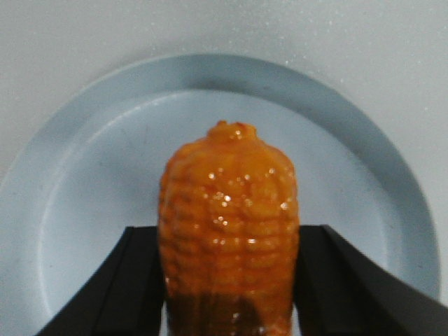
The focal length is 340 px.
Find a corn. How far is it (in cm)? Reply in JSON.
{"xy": [229, 206], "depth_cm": 9.0}
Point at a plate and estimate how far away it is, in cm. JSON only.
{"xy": [82, 182], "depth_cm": 15.9}
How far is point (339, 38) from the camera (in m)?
0.152
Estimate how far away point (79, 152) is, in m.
0.158
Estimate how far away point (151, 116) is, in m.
0.156
